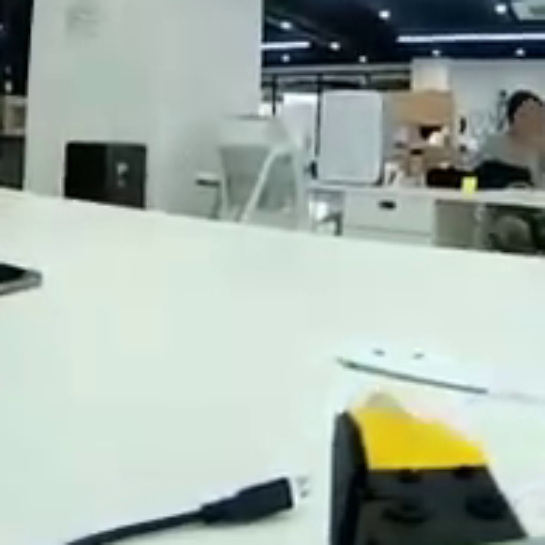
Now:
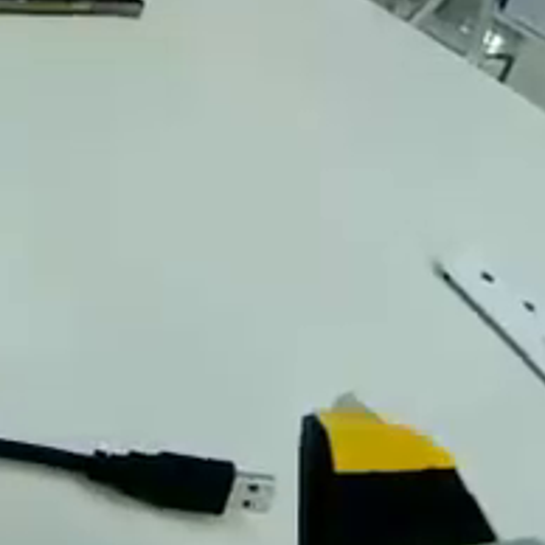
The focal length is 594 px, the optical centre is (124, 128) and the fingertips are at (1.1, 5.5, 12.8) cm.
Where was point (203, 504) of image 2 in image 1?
[280, 505]
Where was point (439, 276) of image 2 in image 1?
[342, 365]
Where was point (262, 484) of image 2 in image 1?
[305, 484]
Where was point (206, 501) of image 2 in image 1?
[280, 503]
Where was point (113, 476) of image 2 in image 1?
[219, 514]
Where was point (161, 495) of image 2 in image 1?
[252, 512]
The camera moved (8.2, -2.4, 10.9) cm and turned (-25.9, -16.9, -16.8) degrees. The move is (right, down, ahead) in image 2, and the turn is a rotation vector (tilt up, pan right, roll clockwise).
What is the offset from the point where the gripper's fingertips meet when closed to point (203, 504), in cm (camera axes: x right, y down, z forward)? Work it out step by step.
In image 1: (280, 505)
Lens distortion: too large to triangulate
Depth ≈ 14.6 cm
Right of the camera ≈ 2.3 cm
Down from the camera ≈ 10.9 cm
Offset = (right, down, depth) - fingertips = (2.3, 10.9, 14.6) - (1.1, 5.5, 12.8) = (1.2, 5.4, 1.8) cm
Is that point where the fingertips would close? no
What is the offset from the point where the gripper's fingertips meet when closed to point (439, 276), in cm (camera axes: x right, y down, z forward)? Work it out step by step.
In image 1: (342, 365)
Lens distortion: too large to triangulate
Depth ≈ 29.5 cm
Right of the camera ≈ 17.8 cm
Down from the camera ≈ 8.4 cm
Offset = (right, down, depth) - fingertips = (17.8, 8.4, 29.5) - (1.1, 5.5, 12.8) = (16.7, 2.9, 16.7) cm
Is that point where the fingertips would close? no
